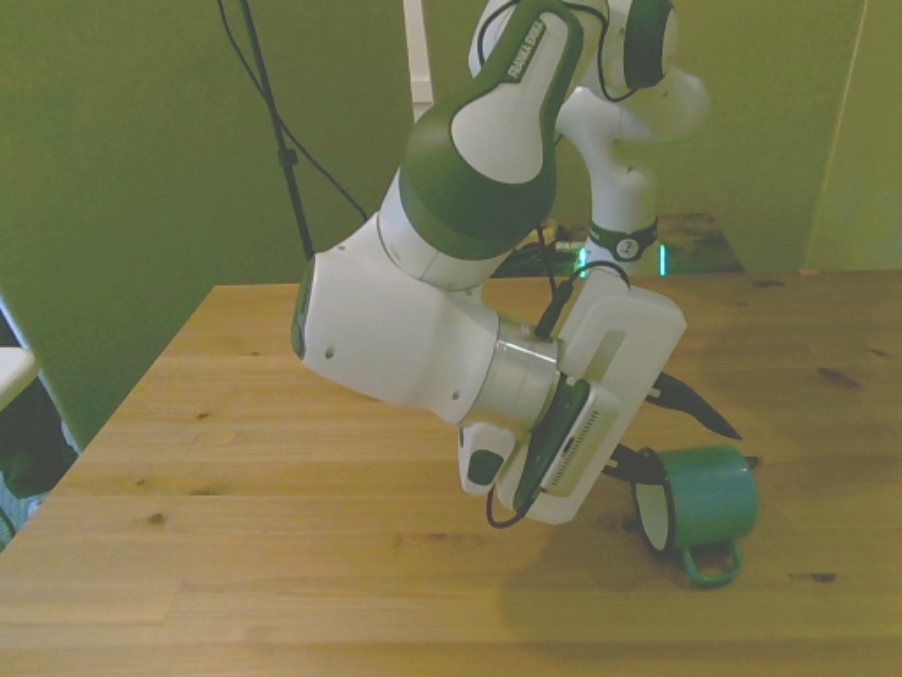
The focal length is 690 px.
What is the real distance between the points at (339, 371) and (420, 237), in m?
0.10
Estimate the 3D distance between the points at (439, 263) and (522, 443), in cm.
14.4
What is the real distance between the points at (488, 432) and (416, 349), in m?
0.08
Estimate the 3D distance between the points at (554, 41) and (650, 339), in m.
0.24
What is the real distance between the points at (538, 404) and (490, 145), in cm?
17.3
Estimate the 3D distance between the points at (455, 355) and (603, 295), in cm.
10.9
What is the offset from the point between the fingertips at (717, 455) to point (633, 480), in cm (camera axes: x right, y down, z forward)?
-7.1, 1.7, -1.5
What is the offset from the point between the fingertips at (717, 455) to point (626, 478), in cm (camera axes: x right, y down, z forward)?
-7.7, 1.5, -1.7
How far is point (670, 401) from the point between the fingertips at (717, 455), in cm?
8.1
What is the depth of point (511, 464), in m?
0.50
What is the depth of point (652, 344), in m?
0.48
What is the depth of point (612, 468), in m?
0.54
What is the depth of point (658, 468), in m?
0.55
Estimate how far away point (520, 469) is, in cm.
51.5
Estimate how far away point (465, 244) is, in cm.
43.0
